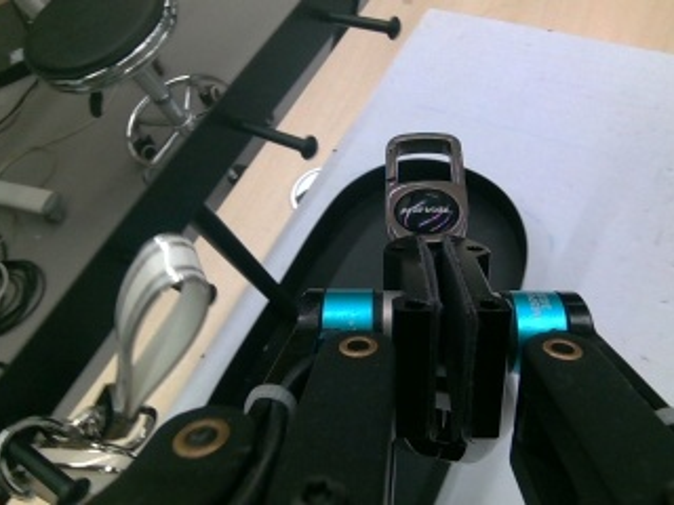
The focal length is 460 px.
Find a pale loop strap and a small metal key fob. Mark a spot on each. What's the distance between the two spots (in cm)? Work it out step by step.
Pale loop strap: pixel (165, 268), depth ≈ 12.0 cm
Small metal key fob: pixel (426, 205), depth ≈ 14.5 cm
Difference in the image plane ≈ 7.4 cm
Depth difference = 14.5 - 12.0 = 2.5 cm
Straight-line distance = √(difference in the image plane² + depth difference²) = √(7.4² + 2.5²) = 7.8 cm
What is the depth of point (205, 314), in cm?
14.0
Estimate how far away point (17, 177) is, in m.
1.416
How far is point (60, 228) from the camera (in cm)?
129.1
